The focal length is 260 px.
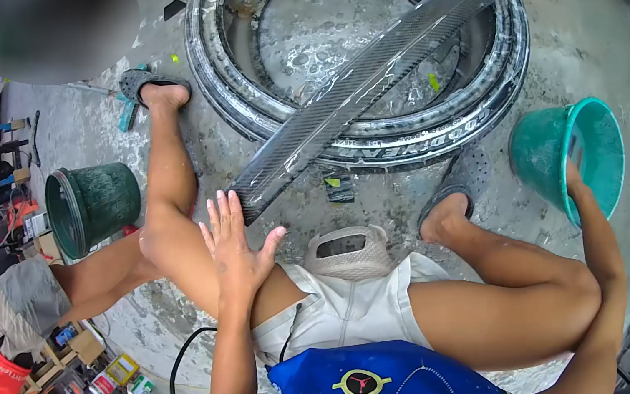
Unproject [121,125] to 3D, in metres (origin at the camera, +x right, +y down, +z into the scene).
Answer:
(-0.678, -0.261, 0.688)

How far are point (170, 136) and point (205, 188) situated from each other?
0.731 feet

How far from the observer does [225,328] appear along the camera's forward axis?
0.344m

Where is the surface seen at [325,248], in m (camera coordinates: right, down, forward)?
(0.029, 0.140, 0.693)

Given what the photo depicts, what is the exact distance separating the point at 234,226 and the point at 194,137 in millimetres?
439

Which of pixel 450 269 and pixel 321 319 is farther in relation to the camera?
pixel 450 269

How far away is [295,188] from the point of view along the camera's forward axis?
67.3 cm

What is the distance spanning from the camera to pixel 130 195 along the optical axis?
29.30 inches

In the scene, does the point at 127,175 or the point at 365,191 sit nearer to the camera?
the point at 365,191

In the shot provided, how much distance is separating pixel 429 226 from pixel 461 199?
0.099 meters

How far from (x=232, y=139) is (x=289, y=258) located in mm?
372

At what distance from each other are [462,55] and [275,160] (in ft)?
1.675

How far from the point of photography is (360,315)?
385mm

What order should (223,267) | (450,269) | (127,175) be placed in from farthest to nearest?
(127,175), (450,269), (223,267)

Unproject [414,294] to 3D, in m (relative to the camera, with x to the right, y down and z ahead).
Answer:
(0.168, 0.162, 0.386)

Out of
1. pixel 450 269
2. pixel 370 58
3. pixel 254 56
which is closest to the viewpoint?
pixel 370 58

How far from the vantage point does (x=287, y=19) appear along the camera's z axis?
0.555m

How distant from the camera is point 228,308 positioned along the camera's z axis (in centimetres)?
35.0

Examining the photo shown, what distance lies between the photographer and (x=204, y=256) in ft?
1.372

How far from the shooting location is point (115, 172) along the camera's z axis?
69.4cm

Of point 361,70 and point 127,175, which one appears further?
point 127,175

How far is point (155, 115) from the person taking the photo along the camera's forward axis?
53.9 cm

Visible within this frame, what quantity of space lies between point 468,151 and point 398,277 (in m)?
0.345
